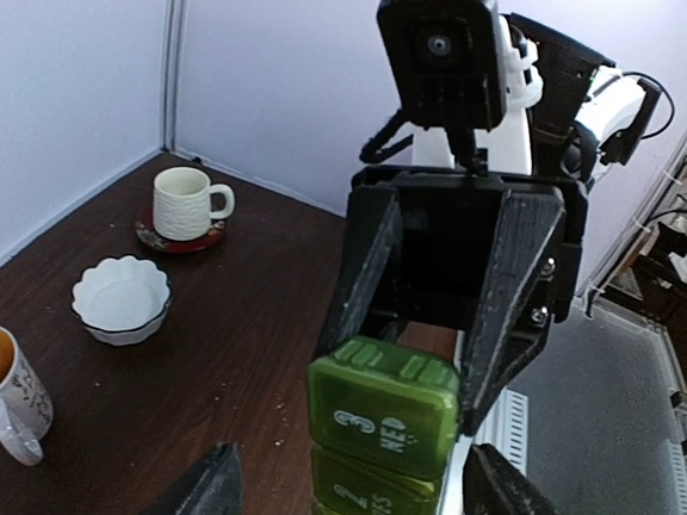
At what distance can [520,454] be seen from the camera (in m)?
0.46

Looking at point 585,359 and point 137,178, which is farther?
point 137,178

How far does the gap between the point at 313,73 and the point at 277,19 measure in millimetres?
130

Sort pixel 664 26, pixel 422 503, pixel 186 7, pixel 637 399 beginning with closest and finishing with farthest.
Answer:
pixel 422 503, pixel 664 26, pixel 637 399, pixel 186 7

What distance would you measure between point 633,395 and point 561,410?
0.21 m

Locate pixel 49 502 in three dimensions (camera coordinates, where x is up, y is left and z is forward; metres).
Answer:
(-0.253, 0.306, 0.286)

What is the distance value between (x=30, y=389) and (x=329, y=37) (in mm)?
703

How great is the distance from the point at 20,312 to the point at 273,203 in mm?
498

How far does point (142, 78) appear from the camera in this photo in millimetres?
714

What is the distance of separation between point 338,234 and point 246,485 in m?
0.48

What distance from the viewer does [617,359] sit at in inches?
25.59

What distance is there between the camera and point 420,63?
0.371 feet

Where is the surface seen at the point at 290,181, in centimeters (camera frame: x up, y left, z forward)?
(16.5, 11.6, 86.1)

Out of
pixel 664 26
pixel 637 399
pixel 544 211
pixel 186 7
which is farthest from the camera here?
pixel 186 7

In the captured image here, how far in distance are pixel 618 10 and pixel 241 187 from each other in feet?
2.55

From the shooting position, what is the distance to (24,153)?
0.50 meters

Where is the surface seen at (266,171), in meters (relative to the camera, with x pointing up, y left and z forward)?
(0.191, 0.170, 0.865)

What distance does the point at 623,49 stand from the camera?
494 mm

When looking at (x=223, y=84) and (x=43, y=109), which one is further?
(x=223, y=84)

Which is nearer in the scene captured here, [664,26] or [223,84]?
[664,26]

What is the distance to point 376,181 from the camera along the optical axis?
0.17 meters

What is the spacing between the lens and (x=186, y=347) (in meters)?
0.48

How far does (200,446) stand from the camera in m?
0.39
